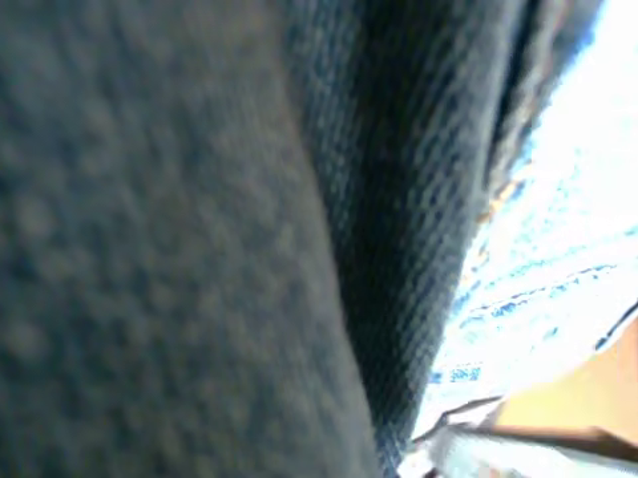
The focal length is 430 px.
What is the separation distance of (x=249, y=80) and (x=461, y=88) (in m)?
0.038

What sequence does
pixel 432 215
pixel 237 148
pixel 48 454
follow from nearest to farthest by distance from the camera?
pixel 48 454, pixel 237 148, pixel 432 215

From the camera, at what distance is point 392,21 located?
0.254 feet

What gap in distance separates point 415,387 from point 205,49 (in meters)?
0.080

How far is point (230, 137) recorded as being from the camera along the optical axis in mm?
64

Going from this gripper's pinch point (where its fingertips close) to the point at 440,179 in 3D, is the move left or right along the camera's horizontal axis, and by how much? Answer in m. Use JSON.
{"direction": "right", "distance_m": 0.033}

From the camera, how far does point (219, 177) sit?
2.44 inches

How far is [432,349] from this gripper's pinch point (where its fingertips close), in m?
0.036

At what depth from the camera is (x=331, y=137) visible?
0.085m

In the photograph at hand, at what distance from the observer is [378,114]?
3.25 inches

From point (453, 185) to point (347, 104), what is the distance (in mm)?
26

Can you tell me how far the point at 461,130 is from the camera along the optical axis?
8.2 cm

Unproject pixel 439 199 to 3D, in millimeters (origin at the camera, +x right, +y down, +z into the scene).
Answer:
(23, -8, 86)

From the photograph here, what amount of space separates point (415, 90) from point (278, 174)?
0.029m

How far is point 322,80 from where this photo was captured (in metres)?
0.080

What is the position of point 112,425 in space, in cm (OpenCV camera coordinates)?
(-2.2, 2.0, 4.3)

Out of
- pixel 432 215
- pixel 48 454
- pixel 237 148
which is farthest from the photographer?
pixel 432 215

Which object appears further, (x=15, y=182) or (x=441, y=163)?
(x=441, y=163)

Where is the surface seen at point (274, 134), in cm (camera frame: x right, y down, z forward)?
(-0.8, -1.8, 7.3)

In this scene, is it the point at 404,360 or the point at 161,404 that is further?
the point at 404,360

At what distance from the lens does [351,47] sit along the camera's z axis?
8.0 cm

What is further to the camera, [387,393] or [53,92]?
[387,393]

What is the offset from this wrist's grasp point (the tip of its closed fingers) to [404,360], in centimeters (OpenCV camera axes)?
(2.8, -0.8, 0.0)

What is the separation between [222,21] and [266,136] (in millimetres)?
18

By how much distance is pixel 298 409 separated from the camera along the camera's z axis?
65 millimetres
